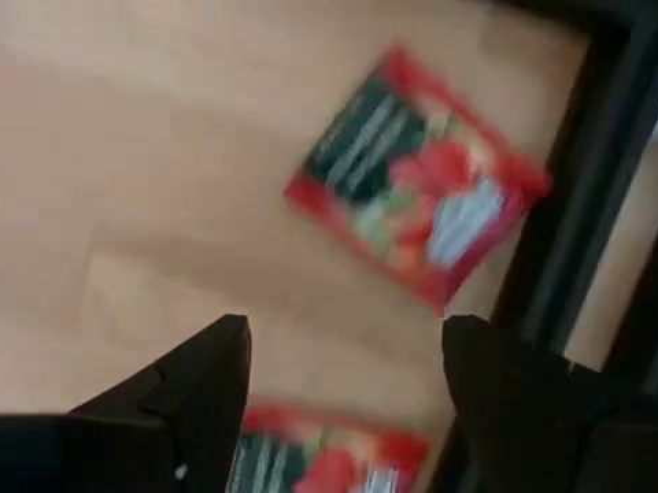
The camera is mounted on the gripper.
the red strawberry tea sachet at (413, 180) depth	16.9 centimetres
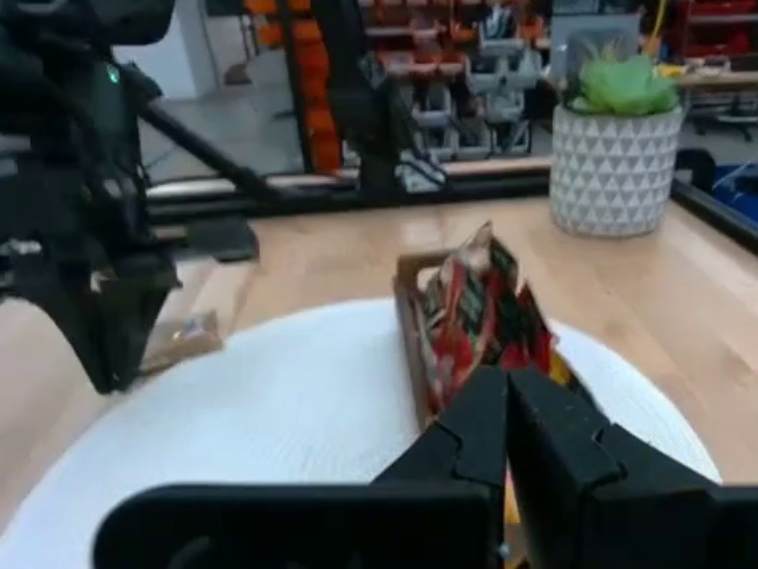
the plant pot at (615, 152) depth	50.9 centimetres
